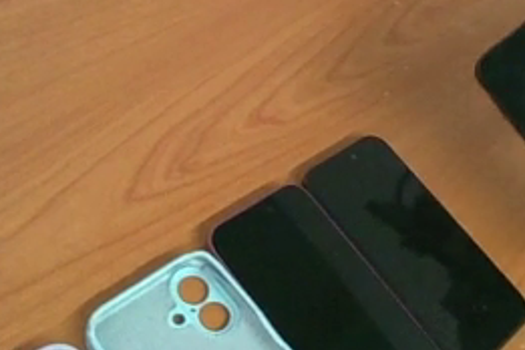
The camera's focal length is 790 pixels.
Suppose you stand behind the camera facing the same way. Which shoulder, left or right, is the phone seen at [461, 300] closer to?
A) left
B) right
B
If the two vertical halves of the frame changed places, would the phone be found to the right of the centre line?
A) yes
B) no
B
